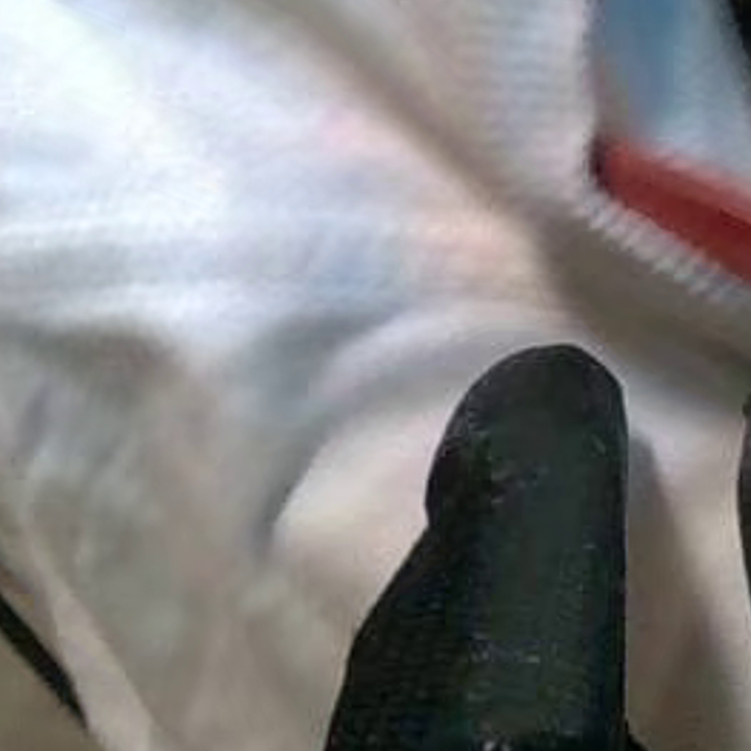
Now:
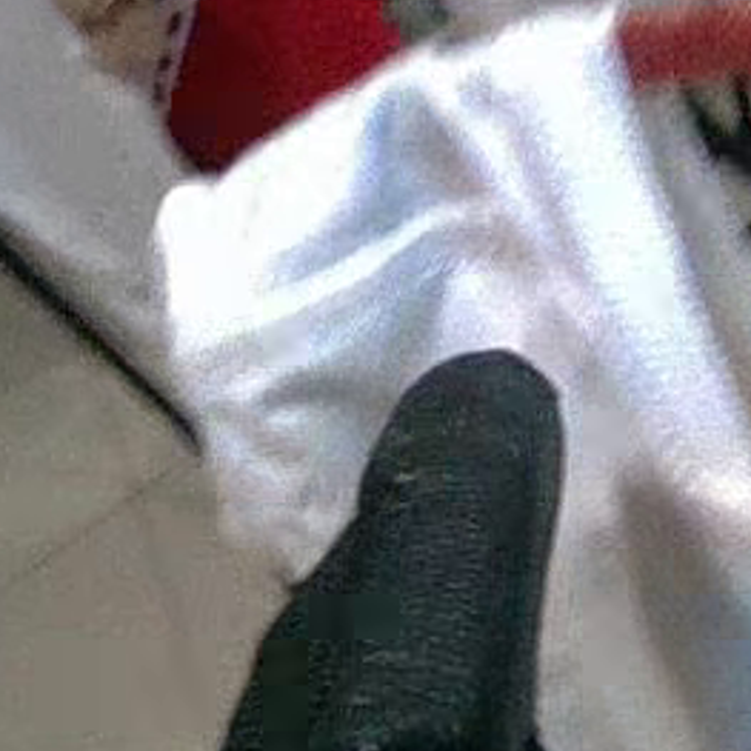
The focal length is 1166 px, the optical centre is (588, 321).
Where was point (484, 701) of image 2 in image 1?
on the gripper
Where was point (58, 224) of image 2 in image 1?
out of view
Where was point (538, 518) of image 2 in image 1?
on the gripper
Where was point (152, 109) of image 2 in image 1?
hidden
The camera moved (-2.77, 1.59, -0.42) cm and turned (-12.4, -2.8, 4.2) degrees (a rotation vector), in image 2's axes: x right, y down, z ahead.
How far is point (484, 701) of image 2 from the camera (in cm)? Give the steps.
In image 1: it moves with the camera, so can't triangulate
Estimated depth ≈ 6.1 cm
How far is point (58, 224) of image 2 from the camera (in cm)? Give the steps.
In image 1: out of view, so can't triangulate
Estimated depth ≈ 90.6 cm
